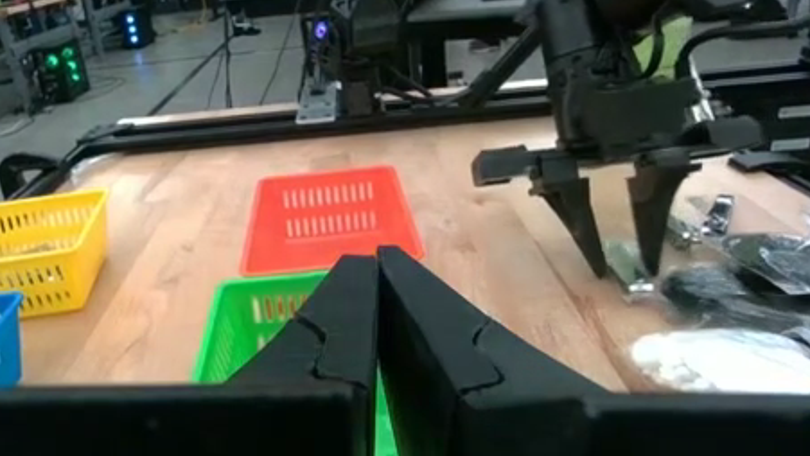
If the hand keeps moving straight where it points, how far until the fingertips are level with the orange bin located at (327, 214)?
34.9 centimeters
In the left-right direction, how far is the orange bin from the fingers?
left by 0.4 centimeters
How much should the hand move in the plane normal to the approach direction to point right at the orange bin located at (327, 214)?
left by 0.4 centimeters, then down by 15.1 centimeters
